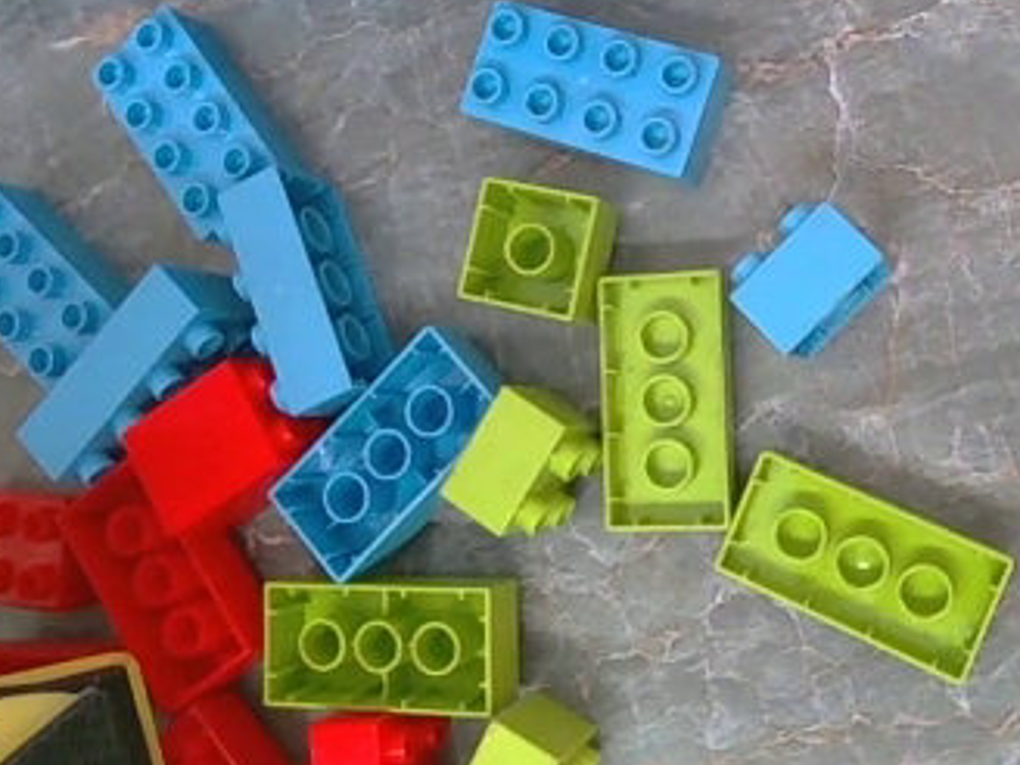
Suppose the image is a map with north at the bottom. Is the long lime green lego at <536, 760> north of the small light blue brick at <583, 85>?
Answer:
Yes.
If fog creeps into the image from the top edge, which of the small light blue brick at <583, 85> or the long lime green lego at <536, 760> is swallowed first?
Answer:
The small light blue brick.
